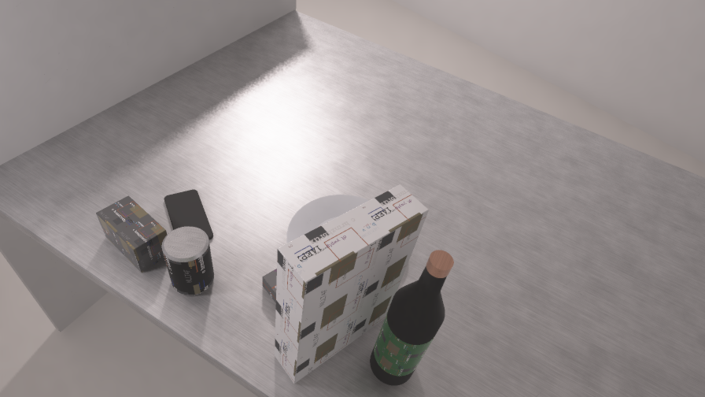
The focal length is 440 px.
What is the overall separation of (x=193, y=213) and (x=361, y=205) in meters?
0.464

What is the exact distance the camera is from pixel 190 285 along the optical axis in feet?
2.505

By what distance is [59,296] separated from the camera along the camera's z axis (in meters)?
1.249

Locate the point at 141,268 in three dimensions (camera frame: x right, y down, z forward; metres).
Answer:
(-0.380, 0.125, 0.798)

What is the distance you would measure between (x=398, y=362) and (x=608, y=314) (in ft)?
1.620

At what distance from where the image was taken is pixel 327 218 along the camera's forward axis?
95.1 centimetres

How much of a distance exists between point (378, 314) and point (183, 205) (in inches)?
18.12

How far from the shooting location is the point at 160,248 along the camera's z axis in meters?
0.811

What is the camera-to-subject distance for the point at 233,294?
0.802m

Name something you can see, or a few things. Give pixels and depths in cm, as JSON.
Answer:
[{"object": "box", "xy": [133, 232], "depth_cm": 78.0}, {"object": "phone", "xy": [187, 211], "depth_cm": 90.8}, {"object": "bottle", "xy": [411, 323], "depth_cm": 59.3}]

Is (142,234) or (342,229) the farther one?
(142,234)

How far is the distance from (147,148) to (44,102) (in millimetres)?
221

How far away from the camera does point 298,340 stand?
0.601m

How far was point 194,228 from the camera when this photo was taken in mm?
756

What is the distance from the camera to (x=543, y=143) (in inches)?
49.59

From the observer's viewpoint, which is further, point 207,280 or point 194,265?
point 207,280

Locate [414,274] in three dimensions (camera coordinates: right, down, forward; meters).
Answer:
(0.124, 0.152, 0.888)

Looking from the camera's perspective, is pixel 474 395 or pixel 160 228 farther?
pixel 160 228
